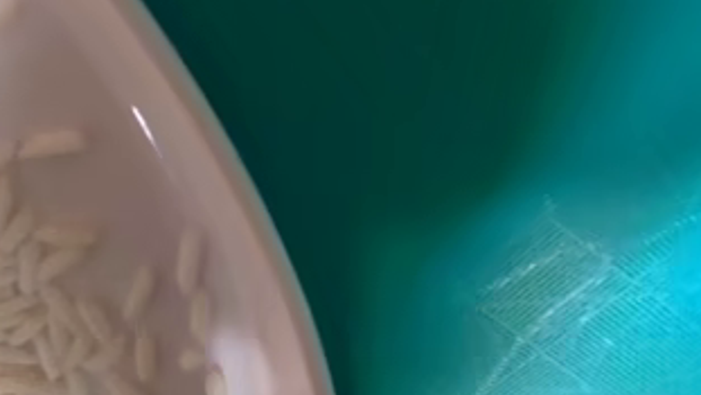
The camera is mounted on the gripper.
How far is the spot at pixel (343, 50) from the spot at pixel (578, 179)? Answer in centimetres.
~2.6 cm
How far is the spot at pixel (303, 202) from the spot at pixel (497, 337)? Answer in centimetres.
~2.7 cm
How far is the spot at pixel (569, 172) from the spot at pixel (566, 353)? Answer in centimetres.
~2.3 cm
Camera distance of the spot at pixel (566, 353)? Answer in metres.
I'd say 0.084 m.
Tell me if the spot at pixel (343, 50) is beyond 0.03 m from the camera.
yes
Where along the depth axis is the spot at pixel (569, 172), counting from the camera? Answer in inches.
It's about 2.9 in away.
